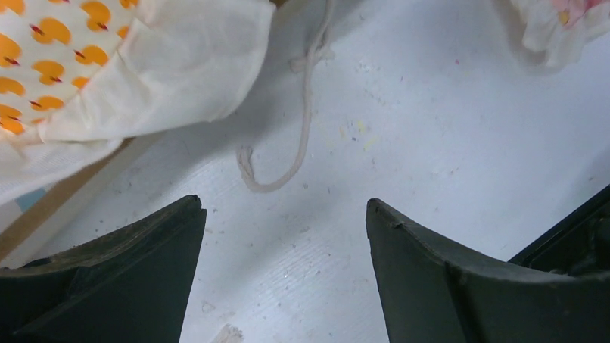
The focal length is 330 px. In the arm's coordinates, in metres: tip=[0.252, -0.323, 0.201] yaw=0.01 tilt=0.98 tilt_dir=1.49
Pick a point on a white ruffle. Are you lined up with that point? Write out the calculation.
White ruffle: pixel (553, 38)
Where the gripper would land, going straight down: (265, 198)
Gap right in the picture ≈ 0.292 m
Gap up in the picture ≈ 0.166 m
Picture right, in the arm's axes = (cos(yaw), sin(yaw)) = (cos(0.01), sin(0.01)) = (1.000, 0.010)
Picture up, in the arm's axes = (-sin(yaw), cos(yaw)) = (-0.010, 1.000)
Move = gap right · picture right + gap up · picture up = 0.292 · (1.000, 0.010) + 0.166 · (-0.010, 1.000) = (0.290, 0.169) m
New position = tip + move = (0.252, -0.323) + (0.290, 0.169) = (0.542, -0.154) m
Distance to move = √(0.290² + 0.169²) = 0.336 m
Lined up (within 0.02 m)? 0.336 ≥ 0.02, so no
